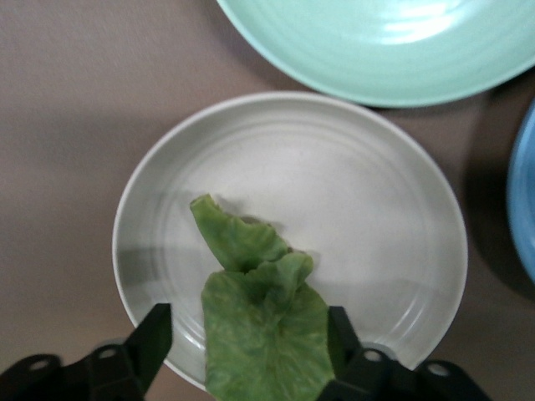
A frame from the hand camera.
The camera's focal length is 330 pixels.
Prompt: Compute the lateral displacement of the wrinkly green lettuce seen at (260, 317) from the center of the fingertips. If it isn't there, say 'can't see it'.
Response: right by 0.5 cm

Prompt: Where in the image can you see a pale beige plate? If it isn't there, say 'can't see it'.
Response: (359, 192)

